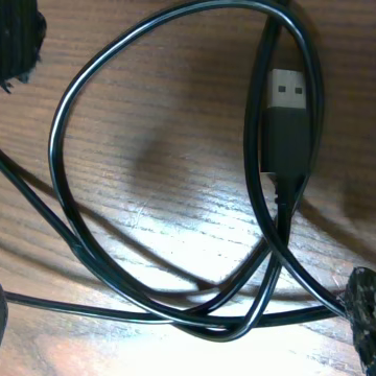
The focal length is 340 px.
Looking down the gripper's axis, how far ahead of the tips is the USB plug at (286, 109)?
(A) 6 centimeters (B) 4 centimeters
Answer: (B) 4 centimeters
What's the horizontal offset of the USB plug at (286, 109) from the tool tip in this view?
(A) right 4 centimeters (B) left 4 centimeters
Answer: (A) right 4 centimeters
Is the USB plug at (286, 109) higher or lower than the gripper's aim point in the wrist camera, and by what distance?
(A) up 5 centimeters (B) down 5 centimeters
Answer: (A) up 5 centimeters
